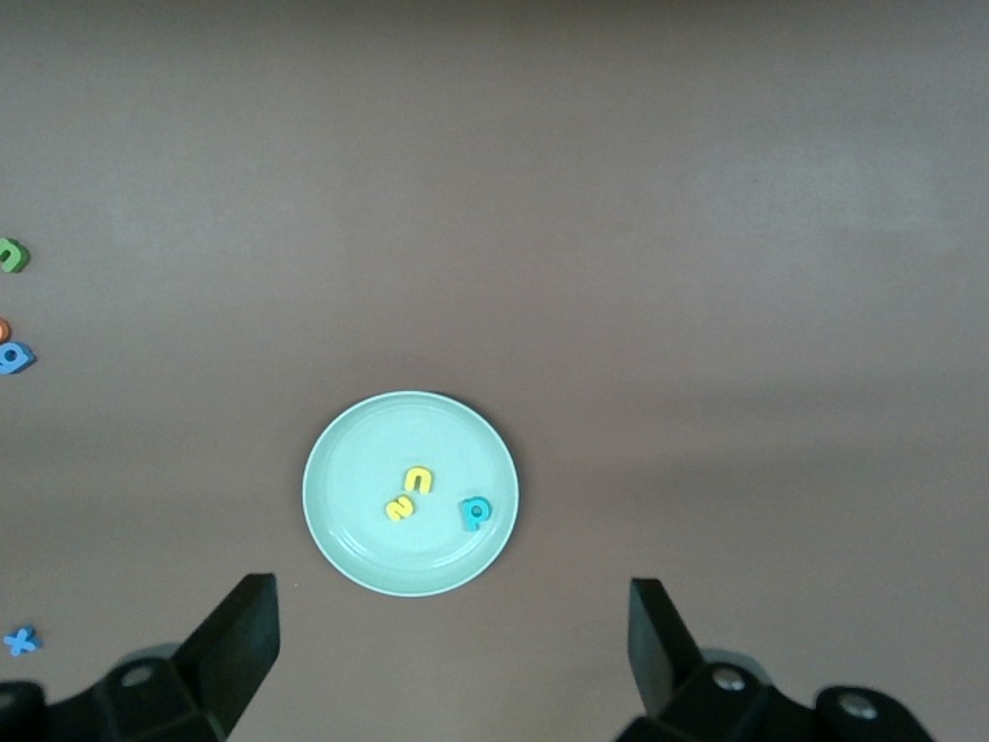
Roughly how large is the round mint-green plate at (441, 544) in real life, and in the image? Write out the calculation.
Physical span ≈ 19.7 cm
Edges: (303, 493), (518, 493)
Span in pixels = 518 − 303 = 215 px
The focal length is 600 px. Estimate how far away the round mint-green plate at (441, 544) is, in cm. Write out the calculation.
Distance from the camera = focal length × physical span / span in pixels = 600 × 19.7 / 215 = 55.0 cm
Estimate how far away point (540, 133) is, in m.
0.530
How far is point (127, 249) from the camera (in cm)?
53.3
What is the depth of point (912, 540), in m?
0.597
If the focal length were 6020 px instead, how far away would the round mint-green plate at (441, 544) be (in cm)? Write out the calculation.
Distance from the camera = focal length × physical span / span in pixels = 6020 × 19.7 / 215 = 551.6 cm
